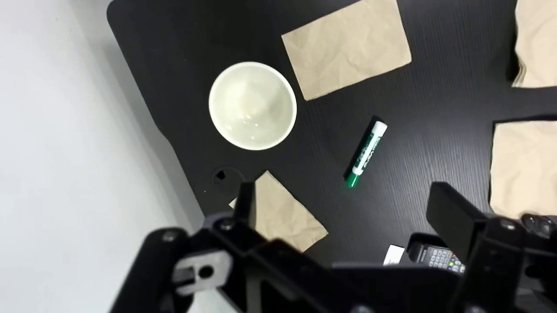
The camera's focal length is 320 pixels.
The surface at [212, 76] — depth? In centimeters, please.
50.9

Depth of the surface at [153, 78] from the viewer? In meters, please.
0.522

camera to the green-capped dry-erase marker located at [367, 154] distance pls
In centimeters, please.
51.2

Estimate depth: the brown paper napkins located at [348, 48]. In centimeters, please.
46.6

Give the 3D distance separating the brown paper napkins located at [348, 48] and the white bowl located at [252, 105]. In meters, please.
0.169

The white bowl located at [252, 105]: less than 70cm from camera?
yes

